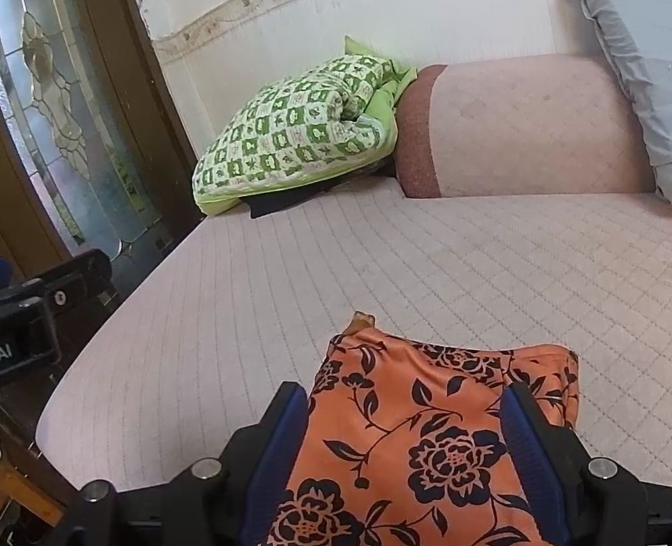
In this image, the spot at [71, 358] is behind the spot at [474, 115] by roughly 33.5 centimetres.
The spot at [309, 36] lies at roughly 102.2 centimetres from the camera.
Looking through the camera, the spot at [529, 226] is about 57.7 centimetres away.
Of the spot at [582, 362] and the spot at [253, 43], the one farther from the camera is the spot at [253, 43].
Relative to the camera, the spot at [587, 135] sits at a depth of 57.9 centimetres.
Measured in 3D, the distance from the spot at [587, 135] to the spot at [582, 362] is 44.4 centimetres.
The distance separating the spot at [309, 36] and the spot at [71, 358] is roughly 116.4 centimetres.
